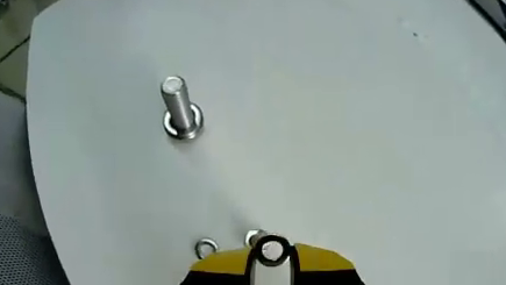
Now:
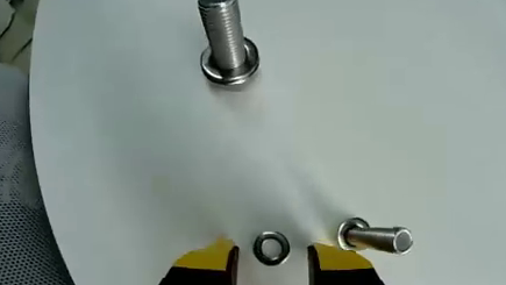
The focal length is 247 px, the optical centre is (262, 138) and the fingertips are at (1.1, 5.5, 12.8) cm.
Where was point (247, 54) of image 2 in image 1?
[195, 119]
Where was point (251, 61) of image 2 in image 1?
[198, 124]
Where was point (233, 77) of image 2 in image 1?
[185, 134]
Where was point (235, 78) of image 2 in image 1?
[187, 134]
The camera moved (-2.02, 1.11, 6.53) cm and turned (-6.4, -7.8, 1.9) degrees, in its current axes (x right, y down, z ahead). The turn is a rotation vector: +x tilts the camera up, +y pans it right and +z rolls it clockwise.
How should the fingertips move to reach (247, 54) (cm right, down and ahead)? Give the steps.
Match in image 1: (195, 119)
Lens distortion: too large to triangulate
Depth: about 14.3 cm
Right of the camera: about -0.9 cm
Down from the camera: about -5.1 cm
From the fingertips = (right, down, depth) - fingertips = (-0.9, -5.1, 14.3) - (1.1, 5.5, 12.8) = (-2.0, -10.6, 1.5) cm
Between the fingers? no
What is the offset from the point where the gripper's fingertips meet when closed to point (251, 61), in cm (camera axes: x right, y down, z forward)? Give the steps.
Match in image 1: (198, 124)
Lens distortion: too large to triangulate
Depth: about 14.3 cm
Right of the camera: about -0.6 cm
Down from the camera: about -4.7 cm
From the fingertips = (right, down, depth) - fingertips = (-0.6, -4.7, 14.3) - (1.1, 5.5, 12.8) = (-1.7, -10.2, 1.5) cm
Between the fingers? no
